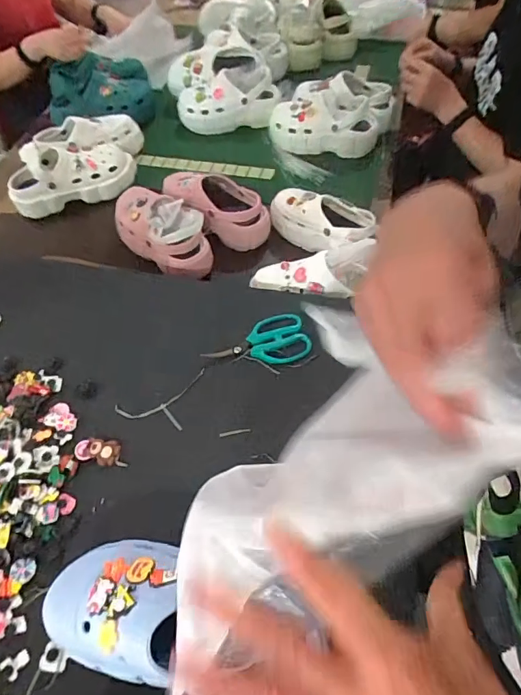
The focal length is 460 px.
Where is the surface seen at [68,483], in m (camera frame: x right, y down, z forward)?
(-0.234, 0.167, 0.560)

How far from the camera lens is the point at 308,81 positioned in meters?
1.162

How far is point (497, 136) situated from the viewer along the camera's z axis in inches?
40.88

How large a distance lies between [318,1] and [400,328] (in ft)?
4.752

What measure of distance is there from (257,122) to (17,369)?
2.901ft

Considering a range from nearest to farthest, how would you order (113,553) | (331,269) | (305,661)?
(305,661) < (113,553) < (331,269)

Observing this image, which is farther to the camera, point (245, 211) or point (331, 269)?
point (245, 211)

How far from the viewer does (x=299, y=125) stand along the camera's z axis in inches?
41.80

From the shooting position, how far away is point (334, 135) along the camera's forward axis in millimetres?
1046

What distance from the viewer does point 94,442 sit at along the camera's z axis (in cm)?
58.2

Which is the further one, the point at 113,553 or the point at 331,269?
the point at 331,269

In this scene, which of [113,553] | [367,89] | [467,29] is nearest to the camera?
[113,553]

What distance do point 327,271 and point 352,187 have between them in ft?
1.421

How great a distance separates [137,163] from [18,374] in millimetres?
683

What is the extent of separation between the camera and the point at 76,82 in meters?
1.187

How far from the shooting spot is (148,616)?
1.252 feet

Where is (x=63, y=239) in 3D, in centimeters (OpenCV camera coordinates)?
(-47.5, -26.1, 110.4)

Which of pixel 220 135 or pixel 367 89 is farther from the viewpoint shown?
pixel 220 135

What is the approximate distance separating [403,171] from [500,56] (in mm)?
306

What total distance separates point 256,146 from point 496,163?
23.92 inches

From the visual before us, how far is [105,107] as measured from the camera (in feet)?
4.009

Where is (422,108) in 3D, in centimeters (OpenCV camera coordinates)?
(36.6, -54.2, 102.7)

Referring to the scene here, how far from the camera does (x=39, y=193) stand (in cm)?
102.2
